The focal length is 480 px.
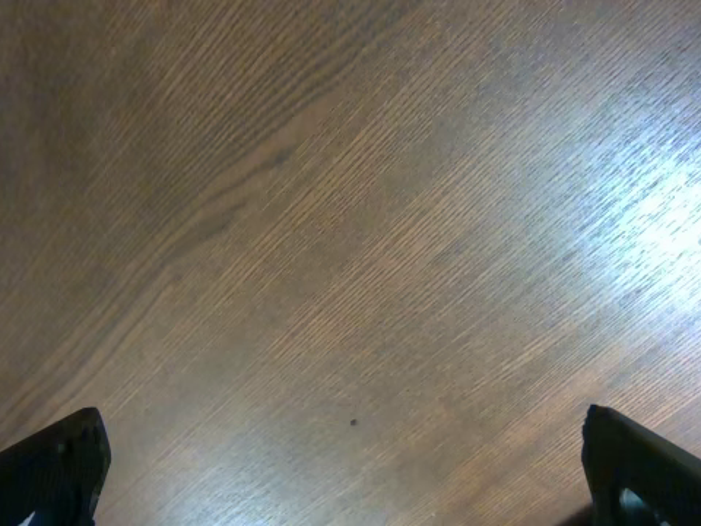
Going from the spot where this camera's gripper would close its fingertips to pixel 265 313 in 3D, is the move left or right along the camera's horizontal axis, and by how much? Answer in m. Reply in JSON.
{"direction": "left", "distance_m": 0.048}

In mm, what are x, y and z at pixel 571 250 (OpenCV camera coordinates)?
(123, -7, 268)

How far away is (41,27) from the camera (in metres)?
0.229

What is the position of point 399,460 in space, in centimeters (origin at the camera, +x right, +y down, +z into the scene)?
(3.3, 13.3, 31.9)

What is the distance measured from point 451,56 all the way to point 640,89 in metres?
0.096

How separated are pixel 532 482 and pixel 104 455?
30.7 centimetres

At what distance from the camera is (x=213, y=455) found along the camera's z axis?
1.044 ft

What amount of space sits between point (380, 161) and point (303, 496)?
0.772 feet

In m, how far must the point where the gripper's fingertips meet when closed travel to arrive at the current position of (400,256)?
0.182

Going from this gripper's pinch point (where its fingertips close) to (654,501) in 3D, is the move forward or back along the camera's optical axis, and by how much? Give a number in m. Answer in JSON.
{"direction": "back", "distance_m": 0.023}

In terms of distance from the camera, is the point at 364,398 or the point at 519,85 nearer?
the point at 519,85

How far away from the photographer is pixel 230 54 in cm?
23.4

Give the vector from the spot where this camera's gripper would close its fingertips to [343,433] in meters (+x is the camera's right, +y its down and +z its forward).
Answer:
(-0.001, 0.077, 0.216)

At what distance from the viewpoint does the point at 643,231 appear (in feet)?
0.868

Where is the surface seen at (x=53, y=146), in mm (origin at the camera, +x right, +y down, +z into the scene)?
(-161, -63, 249)

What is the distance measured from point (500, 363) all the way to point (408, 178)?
0.128 metres

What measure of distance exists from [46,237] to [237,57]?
0.152 meters

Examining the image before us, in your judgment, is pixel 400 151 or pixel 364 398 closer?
pixel 400 151

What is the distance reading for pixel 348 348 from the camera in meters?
0.290

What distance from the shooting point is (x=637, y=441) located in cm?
7.9

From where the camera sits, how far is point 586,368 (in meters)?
0.294

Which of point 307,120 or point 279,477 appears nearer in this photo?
point 307,120

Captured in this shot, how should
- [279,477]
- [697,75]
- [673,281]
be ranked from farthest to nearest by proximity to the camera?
[279,477] → [673,281] → [697,75]

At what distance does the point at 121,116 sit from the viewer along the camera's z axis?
244mm

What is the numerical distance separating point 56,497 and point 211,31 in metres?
0.216

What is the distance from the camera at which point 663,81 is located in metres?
0.238

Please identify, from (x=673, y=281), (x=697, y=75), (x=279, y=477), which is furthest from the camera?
(x=279, y=477)
